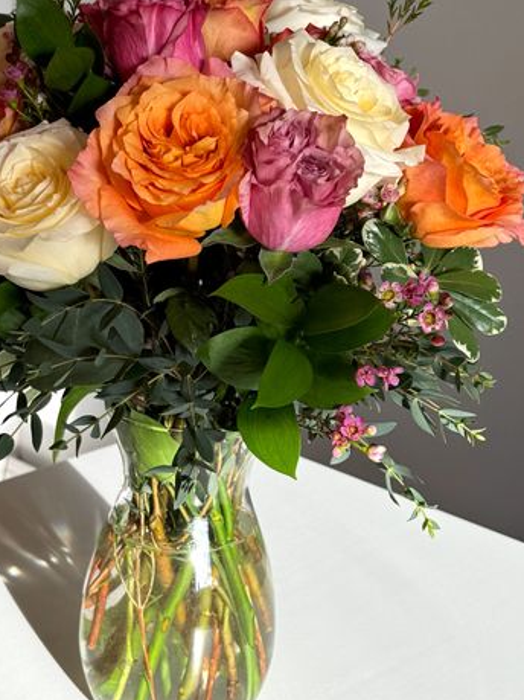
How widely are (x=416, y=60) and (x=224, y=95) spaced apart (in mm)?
1345

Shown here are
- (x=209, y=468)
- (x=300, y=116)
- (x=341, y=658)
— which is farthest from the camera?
(x=341, y=658)

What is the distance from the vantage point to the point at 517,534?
1.89 meters

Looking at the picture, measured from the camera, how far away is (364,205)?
66 cm

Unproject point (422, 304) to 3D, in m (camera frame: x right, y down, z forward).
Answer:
(0.09, -0.03, 0.65)

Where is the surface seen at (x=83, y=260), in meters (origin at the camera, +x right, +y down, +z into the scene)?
(-0.10, -0.05, 0.60)

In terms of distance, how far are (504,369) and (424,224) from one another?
4.03 ft

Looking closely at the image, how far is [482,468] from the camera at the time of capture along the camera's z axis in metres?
1.90

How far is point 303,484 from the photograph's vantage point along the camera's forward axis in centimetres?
123

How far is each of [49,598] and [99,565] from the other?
20 cm

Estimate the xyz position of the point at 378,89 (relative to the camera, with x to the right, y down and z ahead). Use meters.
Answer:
(0.06, -0.14, 0.61)

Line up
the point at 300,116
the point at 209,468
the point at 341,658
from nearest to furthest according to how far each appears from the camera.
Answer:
the point at 300,116 < the point at 209,468 < the point at 341,658

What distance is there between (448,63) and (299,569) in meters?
1.04

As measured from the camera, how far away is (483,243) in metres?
0.65

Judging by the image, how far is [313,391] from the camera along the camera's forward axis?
636 mm

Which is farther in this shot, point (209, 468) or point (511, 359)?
point (511, 359)

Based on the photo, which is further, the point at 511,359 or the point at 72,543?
the point at 511,359

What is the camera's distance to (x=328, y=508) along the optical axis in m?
1.18

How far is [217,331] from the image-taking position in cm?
66

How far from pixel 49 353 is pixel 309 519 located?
0.57 metres

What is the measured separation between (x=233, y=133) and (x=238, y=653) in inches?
15.3

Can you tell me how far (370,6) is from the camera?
6.23 ft

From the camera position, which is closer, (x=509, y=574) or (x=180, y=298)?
(x=180, y=298)
